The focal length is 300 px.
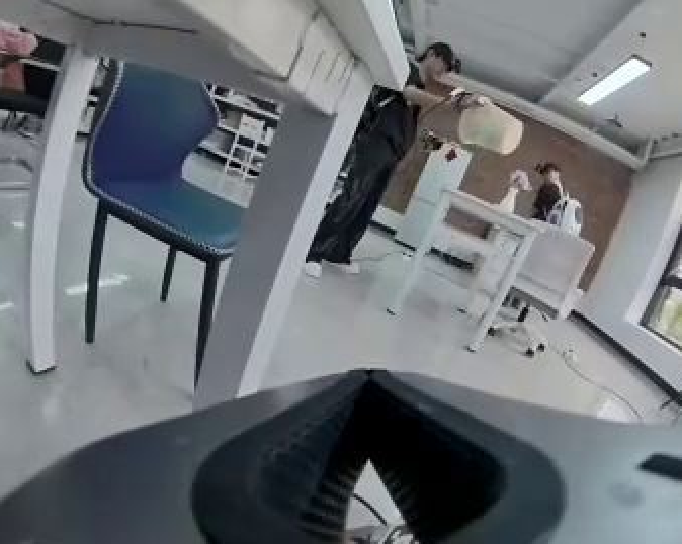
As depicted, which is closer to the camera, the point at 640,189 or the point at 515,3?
the point at 515,3

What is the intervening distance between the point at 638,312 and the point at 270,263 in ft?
14.74

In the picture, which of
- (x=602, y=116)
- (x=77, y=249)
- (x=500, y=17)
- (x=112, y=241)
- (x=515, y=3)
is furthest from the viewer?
(x=602, y=116)

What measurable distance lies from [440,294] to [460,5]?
122.78 inches

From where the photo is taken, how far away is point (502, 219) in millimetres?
1443

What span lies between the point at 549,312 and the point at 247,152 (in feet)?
13.88

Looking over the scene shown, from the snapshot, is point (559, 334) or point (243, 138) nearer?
point (559, 334)

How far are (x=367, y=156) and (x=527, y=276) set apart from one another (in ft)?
4.27

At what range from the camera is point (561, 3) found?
66.07 inches

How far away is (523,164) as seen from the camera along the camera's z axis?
3.79 m

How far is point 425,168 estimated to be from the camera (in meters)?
3.78

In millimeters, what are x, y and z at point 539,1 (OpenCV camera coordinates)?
(1840, -2454, 1803)

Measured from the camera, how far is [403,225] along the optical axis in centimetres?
404.5

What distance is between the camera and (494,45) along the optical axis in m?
2.86

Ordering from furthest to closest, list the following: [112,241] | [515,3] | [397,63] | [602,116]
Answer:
[602,116], [515,3], [112,241], [397,63]

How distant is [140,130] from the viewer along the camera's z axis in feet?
2.10

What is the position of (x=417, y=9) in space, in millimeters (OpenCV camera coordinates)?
(860, -2984, 2633)

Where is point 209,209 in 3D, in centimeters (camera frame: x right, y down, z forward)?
(-34.8, -15.8, 76.2)

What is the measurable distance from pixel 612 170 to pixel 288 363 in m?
5.12

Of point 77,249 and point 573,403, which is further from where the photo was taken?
point 573,403

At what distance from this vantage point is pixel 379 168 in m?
1.76

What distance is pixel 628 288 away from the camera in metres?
3.05

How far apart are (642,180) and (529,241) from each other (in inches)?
151.75
